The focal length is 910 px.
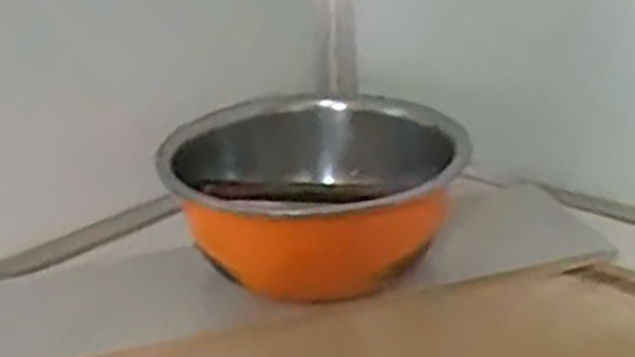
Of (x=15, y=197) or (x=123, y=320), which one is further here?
(x=123, y=320)

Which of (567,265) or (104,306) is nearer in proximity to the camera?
(567,265)

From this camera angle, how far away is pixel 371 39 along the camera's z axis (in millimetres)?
781

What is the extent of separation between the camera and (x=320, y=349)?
658 mm

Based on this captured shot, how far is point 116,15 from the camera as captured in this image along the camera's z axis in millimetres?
572

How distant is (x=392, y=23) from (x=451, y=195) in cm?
19.0

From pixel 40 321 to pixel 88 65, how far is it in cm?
17.7

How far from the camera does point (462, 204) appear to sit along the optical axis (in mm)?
671

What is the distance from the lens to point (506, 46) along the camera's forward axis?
815 mm

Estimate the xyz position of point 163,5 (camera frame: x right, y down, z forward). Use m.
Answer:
(-0.103, -0.116, 0.612)

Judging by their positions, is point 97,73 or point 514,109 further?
point 514,109

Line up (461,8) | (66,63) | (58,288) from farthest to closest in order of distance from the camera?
(461,8)
(58,288)
(66,63)

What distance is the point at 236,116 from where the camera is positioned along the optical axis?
2.037 ft

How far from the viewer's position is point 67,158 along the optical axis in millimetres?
620

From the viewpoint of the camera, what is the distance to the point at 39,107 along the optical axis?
0.56 m

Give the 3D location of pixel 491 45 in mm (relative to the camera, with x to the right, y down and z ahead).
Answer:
(155, -118, 813)

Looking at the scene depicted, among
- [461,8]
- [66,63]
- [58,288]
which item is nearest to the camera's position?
[66,63]

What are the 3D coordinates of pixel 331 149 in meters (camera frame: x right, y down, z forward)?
(0.009, -0.020, 0.620)

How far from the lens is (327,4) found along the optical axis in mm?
766

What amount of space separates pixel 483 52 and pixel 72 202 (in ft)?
1.26

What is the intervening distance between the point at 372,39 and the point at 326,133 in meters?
0.19

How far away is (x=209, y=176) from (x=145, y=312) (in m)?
0.15

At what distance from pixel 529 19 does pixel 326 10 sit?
0.18 m
